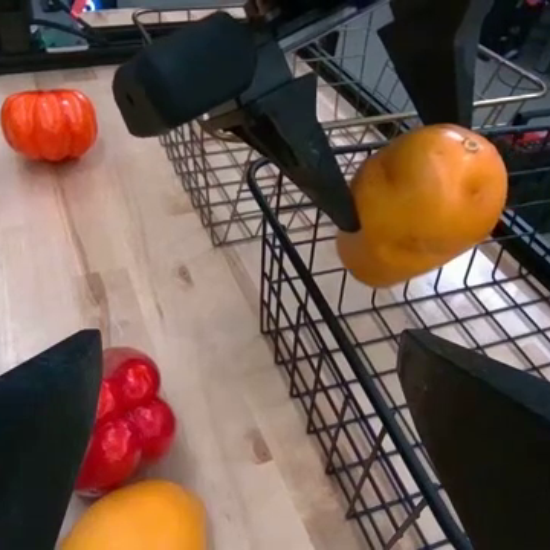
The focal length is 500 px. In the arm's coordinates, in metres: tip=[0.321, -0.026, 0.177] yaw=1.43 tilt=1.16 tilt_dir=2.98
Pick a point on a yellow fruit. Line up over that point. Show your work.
Yellow fruit: at (148, 517)
Where the gripper would land: below the picture
Gap right in the picture ≈ -0.033 m
Gap up in the picture ≈ 0.012 m
Picture right, in the arm's axes = (cos(yaw), sin(yaw)) = (cos(1.43), sin(1.43)) = (0.140, 0.990)
Picture up, in the arm's axes = (-sin(yaw), cos(yaw)) = (-0.990, 0.140)
Move = gap right * picture right + gap up * picture up = -0.033 * (0.140, 0.990) + 0.012 * (-0.990, 0.140) = (-0.017, -0.031) m
Target = tip + move = (0.321, -0.026) + (-0.017, -0.031) = (0.304, -0.057) m
Distance to move = sqrt((-0.017)^2 + (-0.031)^2) = 0.035 m
Lined up already (within 0.02 m)? 0.035 >= 0.02, so no
